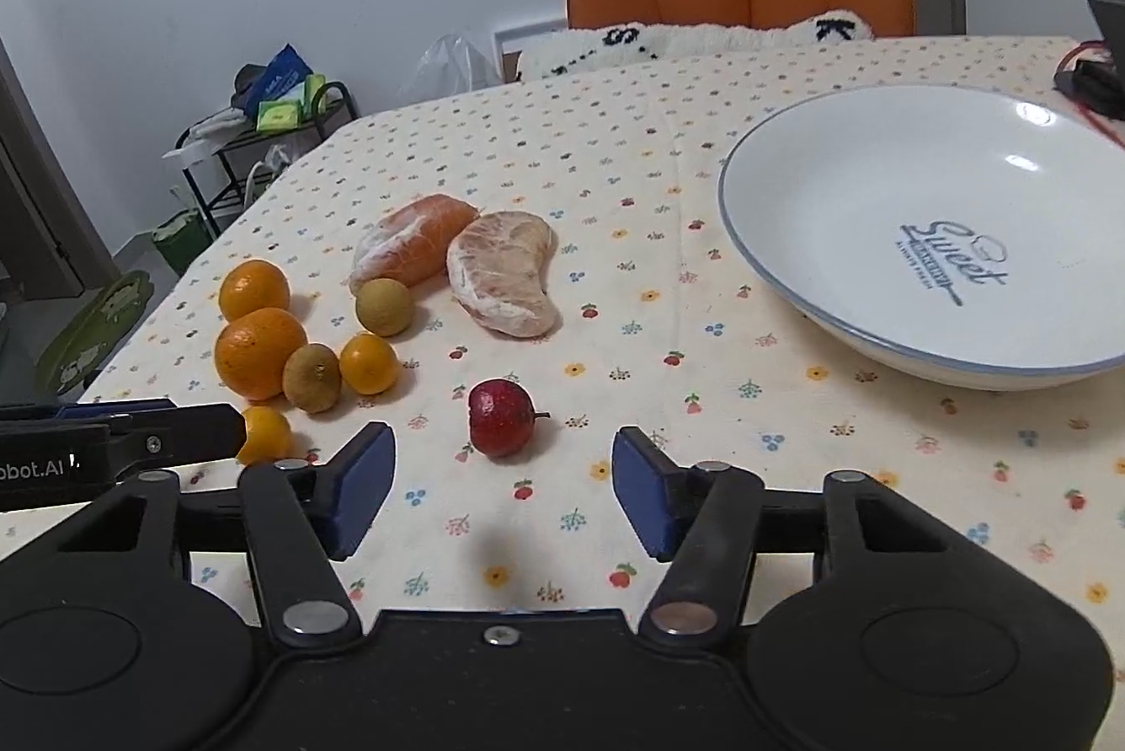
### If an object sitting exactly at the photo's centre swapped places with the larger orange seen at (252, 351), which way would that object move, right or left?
left

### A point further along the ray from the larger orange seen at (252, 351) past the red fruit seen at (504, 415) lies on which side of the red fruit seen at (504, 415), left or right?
right

